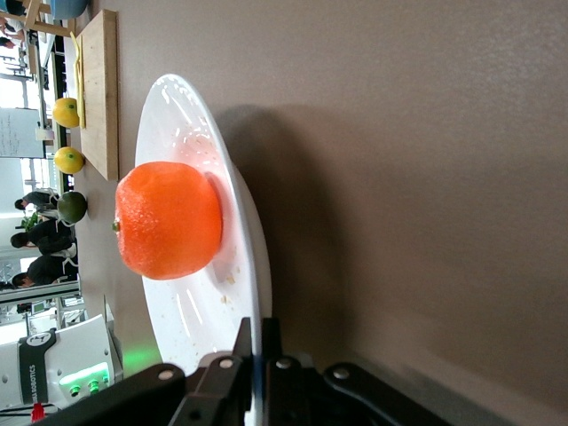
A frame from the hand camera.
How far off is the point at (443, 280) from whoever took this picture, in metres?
0.112 metres
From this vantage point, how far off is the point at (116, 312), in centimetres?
62.6 centimetres
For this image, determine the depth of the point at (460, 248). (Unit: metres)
0.107 metres
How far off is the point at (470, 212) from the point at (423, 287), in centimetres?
3.1 centimetres
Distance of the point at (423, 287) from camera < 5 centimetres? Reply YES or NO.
NO
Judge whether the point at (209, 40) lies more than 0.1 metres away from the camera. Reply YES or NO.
YES
